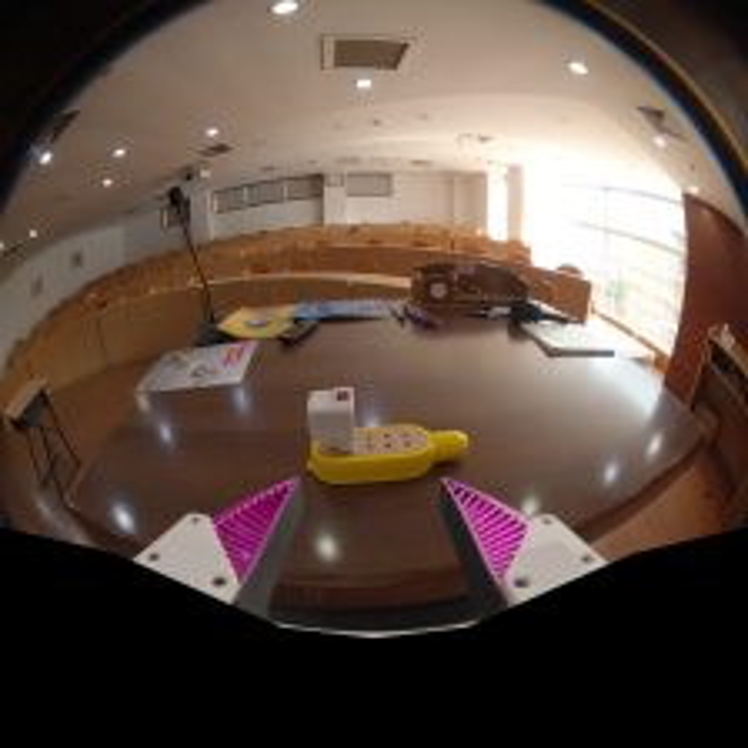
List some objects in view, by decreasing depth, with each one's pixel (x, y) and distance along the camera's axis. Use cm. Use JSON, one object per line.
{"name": "blue paper booklet", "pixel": [315, 308], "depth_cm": 88.2}
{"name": "black microphone", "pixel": [529, 312], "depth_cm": 77.2}
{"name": "yellow paper folder", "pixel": [238, 325], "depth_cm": 75.8}
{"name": "black remote control", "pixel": [298, 328], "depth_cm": 71.4}
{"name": "black microphone", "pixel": [208, 335], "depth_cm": 68.4}
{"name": "white notebook", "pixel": [555, 338], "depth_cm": 65.4}
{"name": "white notebook", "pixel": [215, 365], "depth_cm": 57.4}

